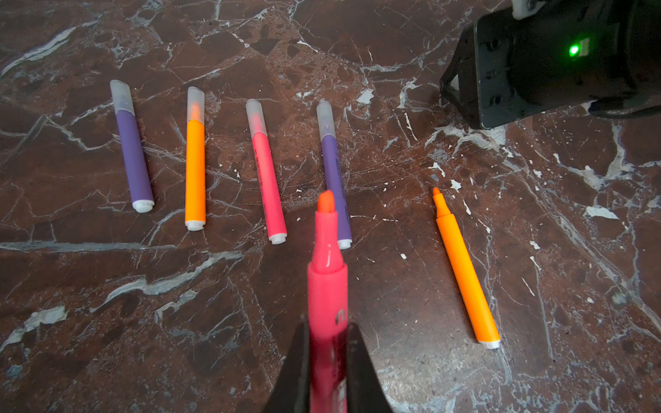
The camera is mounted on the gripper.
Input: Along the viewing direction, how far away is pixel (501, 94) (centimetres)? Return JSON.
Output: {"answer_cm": 15.5}
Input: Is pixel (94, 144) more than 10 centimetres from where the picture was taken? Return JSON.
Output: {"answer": true}
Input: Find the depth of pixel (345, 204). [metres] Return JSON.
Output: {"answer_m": 0.204}
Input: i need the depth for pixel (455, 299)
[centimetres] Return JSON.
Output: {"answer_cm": 19.1}
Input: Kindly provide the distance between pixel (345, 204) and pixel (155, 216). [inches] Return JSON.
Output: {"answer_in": 6.8}
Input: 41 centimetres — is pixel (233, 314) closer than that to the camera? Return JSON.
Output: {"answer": true}
